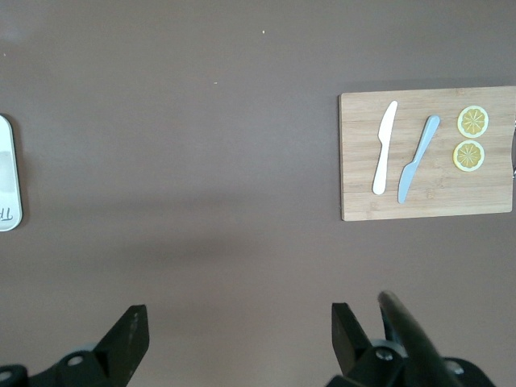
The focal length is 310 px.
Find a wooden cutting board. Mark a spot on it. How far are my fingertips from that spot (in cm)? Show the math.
Where the fingertips would meet: pixel (239, 308), depth ≈ 16.4 cm
Wooden cutting board: pixel (443, 191), depth ≈ 58.1 cm
Forward = object depth - fingertip depth = 58.1 - 16.4 = 41.7 cm
Right of the fingertips ≈ 35.6 cm
Down from the fingertips ≈ -6.6 cm
Straight-line distance = √(forward² + right² + down²) = √(41.7² + 35.6² + (-6.6)²) = 55.2 cm
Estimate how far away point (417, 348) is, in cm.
10.3
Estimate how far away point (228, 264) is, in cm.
60.5
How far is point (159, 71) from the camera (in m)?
0.57
